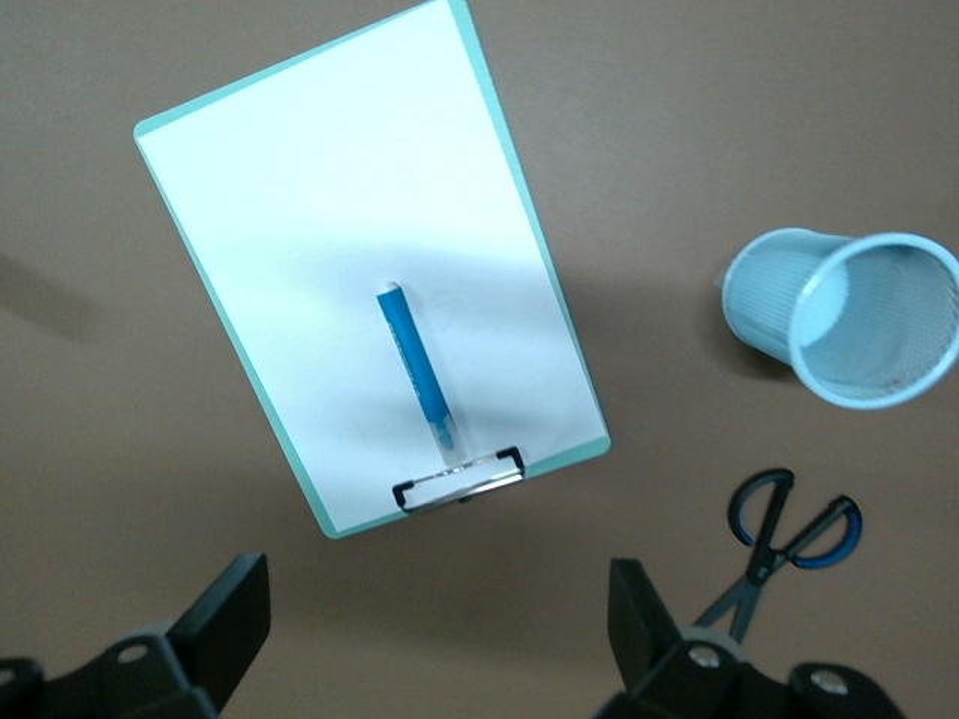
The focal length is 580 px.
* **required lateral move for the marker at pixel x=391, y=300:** left
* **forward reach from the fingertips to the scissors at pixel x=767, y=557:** 25 centimeters
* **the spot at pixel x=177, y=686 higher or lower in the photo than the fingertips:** lower
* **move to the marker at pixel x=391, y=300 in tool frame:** left by 5 centimeters, then up by 7 centimeters, then forward by 22 centimeters
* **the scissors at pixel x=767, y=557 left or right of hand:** right
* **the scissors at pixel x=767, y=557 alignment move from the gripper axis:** right by 22 centimeters, then down by 11 centimeters
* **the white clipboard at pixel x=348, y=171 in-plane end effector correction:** left by 7 centimeters, then up by 16 centimeters
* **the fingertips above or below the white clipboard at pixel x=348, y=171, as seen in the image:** below
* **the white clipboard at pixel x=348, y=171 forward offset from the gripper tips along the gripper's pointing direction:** 22 centimeters
